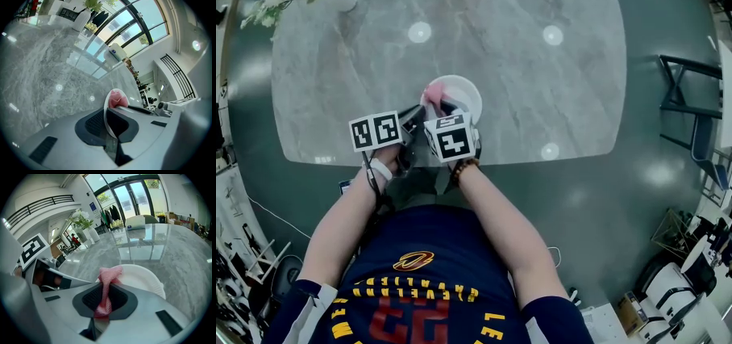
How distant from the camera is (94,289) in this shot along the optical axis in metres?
0.072

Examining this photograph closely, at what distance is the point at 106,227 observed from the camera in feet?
8.550

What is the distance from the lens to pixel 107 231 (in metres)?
2.777

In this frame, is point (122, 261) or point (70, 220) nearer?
point (122, 261)

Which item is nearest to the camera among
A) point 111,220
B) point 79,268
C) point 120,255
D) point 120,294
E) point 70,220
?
point 120,294

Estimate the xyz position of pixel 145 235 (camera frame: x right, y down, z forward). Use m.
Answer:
(0.195, -0.103, 0.192)

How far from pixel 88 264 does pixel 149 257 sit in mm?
227

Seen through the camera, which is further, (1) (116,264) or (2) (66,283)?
(1) (116,264)

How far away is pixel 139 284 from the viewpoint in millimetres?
83

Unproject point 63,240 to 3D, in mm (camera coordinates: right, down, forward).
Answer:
(-4594, -1787, 4246)

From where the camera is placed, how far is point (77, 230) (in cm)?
295.3

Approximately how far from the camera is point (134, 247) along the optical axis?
17.2 cm

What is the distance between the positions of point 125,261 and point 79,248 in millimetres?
519

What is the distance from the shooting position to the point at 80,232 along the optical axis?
301.0 centimetres

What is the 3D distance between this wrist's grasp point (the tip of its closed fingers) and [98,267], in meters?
0.069

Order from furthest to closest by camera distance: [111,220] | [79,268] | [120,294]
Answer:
1. [111,220]
2. [79,268]
3. [120,294]

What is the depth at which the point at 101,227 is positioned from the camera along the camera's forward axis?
2663 mm

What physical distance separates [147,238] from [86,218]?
17.98 inches

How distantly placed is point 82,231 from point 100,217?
1.524 metres

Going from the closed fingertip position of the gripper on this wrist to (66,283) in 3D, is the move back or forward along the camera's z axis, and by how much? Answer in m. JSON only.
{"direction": "back", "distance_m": 0.040}

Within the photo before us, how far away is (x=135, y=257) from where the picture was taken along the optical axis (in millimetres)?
137

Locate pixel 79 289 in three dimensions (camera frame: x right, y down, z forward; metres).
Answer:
(-0.040, 0.051, 0.064)

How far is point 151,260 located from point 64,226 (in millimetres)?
5818

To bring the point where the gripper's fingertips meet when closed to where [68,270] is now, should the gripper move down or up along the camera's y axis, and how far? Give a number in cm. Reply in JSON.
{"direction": "down", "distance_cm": 2.6}

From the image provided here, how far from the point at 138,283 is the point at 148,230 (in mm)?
309

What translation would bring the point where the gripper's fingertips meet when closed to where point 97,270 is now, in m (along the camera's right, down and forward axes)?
(-0.022, -0.007, 0.059)

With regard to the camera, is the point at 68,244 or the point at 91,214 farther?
the point at 68,244
